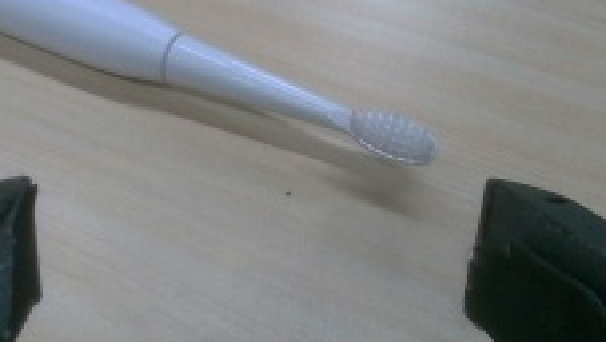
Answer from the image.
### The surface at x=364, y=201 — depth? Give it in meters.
0.170m

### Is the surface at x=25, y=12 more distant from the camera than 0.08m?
yep

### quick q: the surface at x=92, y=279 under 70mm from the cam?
nope

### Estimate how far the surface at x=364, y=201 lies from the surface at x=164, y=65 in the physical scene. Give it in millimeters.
71mm

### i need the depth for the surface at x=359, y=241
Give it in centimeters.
16.2cm

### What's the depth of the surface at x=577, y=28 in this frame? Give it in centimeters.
22.2cm

